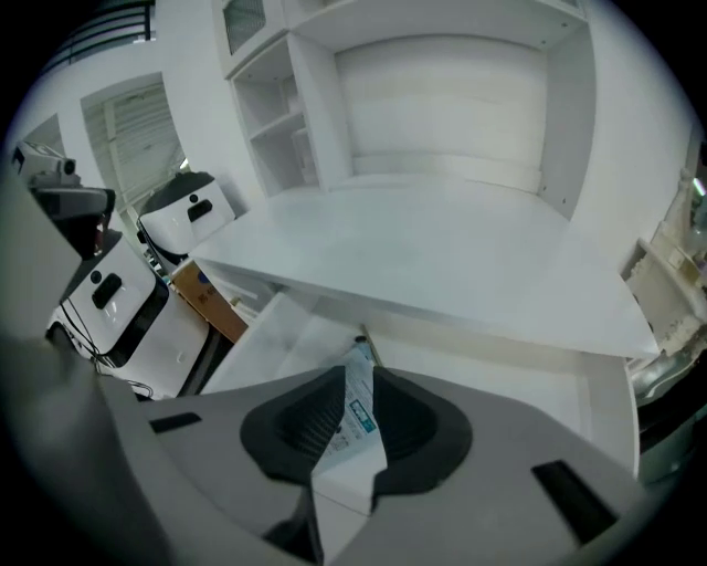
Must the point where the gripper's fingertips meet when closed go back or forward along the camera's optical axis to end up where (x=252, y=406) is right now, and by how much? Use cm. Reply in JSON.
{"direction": "back", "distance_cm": 5.4}

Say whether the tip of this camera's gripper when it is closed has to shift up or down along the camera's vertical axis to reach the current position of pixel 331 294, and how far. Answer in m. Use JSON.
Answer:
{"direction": "up", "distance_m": 0.043}

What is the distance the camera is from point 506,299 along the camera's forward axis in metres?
0.124

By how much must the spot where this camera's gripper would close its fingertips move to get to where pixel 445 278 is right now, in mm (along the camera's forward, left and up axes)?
(48, -97, 60)

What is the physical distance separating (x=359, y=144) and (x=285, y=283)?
2.106 feet

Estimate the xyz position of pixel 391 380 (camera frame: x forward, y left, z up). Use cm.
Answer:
(8.3, -2.0, -5.3)

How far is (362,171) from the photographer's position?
58.9 cm

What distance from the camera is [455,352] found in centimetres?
21.8

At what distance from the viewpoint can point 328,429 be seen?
80mm

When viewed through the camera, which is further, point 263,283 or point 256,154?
point 256,154

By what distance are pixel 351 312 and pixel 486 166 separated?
0.625 metres

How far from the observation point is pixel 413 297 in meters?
0.144

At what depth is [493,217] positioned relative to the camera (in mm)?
236

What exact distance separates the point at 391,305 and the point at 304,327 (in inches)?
7.85

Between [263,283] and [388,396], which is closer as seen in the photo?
[388,396]

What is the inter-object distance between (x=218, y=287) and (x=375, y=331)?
512 mm

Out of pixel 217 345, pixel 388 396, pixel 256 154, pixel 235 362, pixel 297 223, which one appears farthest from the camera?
pixel 217 345

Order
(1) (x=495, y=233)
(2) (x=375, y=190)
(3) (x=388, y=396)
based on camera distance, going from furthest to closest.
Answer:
(2) (x=375, y=190), (1) (x=495, y=233), (3) (x=388, y=396)

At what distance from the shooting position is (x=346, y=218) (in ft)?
0.968

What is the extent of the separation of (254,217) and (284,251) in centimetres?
32.7

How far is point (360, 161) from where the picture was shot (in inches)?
22.26

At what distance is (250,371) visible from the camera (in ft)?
0.644

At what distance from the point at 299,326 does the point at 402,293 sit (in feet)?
0.686

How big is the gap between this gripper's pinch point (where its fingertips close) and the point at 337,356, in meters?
0.151

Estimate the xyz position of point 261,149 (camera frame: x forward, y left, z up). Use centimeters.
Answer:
(47.1, 34.7, 50.0)

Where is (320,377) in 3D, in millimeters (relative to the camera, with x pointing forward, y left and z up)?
(88, 20, -54)
